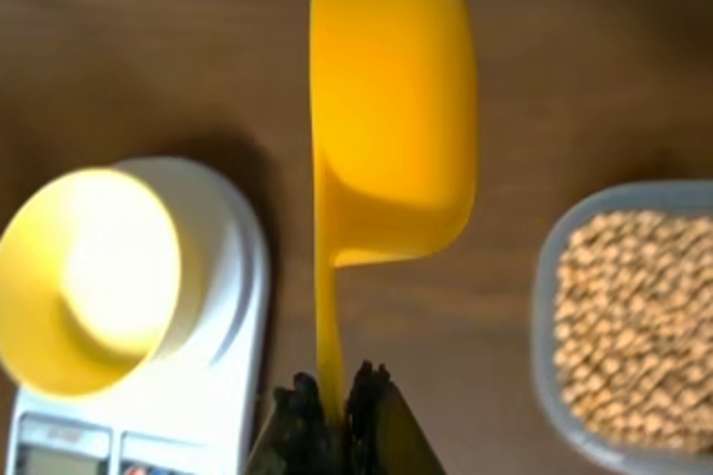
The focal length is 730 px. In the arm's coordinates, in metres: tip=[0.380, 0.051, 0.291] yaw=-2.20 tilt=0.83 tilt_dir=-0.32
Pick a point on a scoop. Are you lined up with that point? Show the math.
Scoop: pixel (393, 52)
Where the gripper would land if it went straight down: (505, 450)
Error right in the image ≈ 0.012 m (as if seen from straight overhead; perspective puts the point's pixel left of the landing spot)
Error up in the image ≈ 0.057 m
Image right, in the arm's axes = (cos(yaw), sin(yaw)) = (cos(-2.20), sin(-2.20)) = (-0.589, -0.808)
Image up, in the arm's axes = (-sin(yaw), cos(yaw)) = (0.808, -0.589)
Move = error right × image right + error up × image up = 0.012 × (-0.589, -0.808) + 0.057 × (0.808, -0.589) = (0.039, -0.043) m
Target = tip + move = (0.380, 0.051) + (0.039, -0.043) = (0.419, 0.008) m
Length of the move = √(0.039² + (-0.043)²) = 0.058 m
Lined up (within 0.02 m)? 0.058 ≥ 0.02, so no
